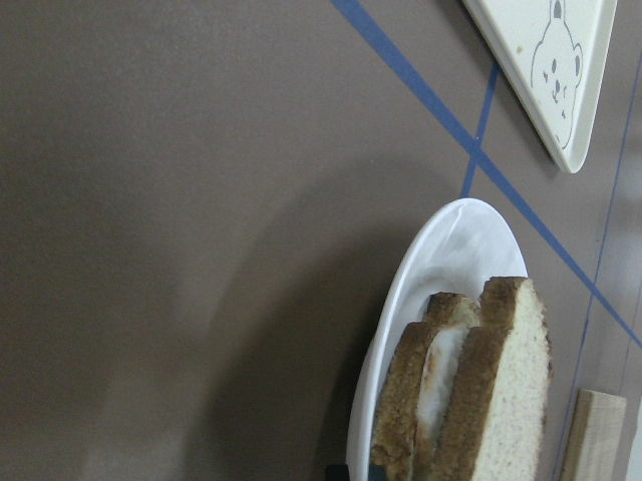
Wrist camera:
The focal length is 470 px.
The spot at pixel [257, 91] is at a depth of 158 mm.
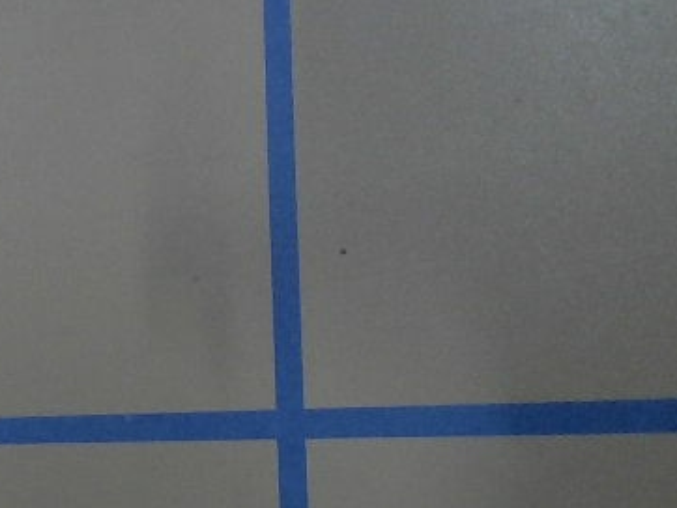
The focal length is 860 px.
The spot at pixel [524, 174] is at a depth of 284 mm.
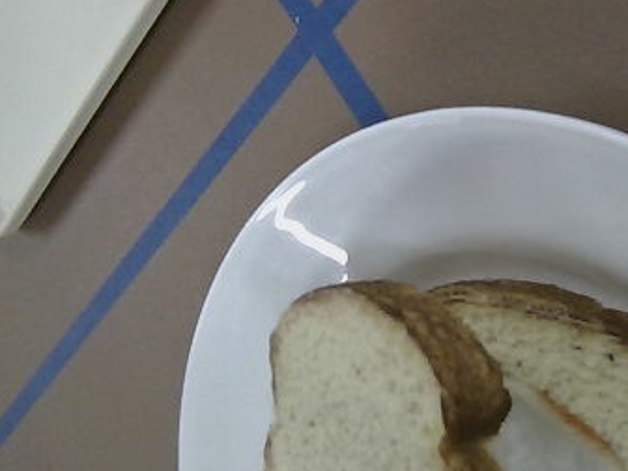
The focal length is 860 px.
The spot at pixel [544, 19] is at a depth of 216 mm.
